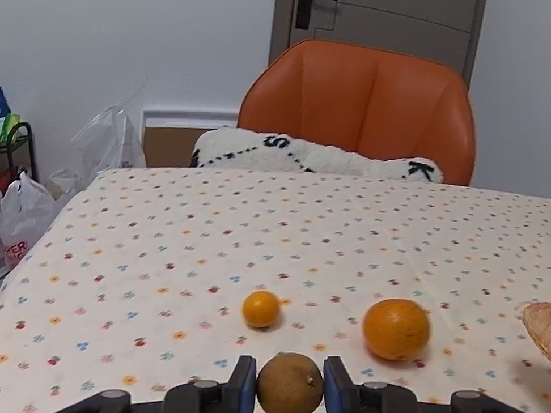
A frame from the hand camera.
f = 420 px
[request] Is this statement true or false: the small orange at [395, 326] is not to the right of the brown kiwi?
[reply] false
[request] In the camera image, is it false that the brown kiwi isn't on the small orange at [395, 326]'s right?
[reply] no
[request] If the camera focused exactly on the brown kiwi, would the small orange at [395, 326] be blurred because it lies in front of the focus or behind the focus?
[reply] behind the focus
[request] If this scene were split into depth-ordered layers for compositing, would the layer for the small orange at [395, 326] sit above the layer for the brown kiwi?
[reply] no
